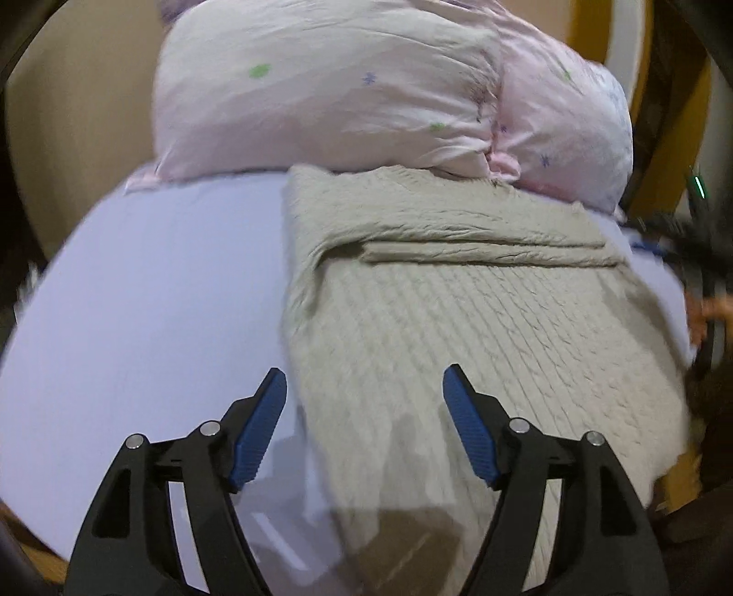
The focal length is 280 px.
How far into the scene is point (558, 259), counting from the camera? In cm, please.
Answer: About 25.3 centimetres from the camera.
Tell me which of the bed seen at (138, 284) and the spot seen at (489, 252) is more distant from the lens.
Answer: The spot seen at (489, 252) is the more distant one.
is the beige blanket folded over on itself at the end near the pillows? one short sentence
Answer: Yes, its end near the pillows is folded over.
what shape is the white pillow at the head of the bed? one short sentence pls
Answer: It's a puffy, rounded rectangle.
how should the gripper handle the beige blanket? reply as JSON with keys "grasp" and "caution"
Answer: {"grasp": "pinch a folded edge or corner between the fingers", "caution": "lift slowly and avoid catching the sheet underneath"}
Please compute the straight-line distance between the bed seen at (138, 284) and point (466, 501). In cm, please.
Answer: The distance is about 26.1 centimetres.
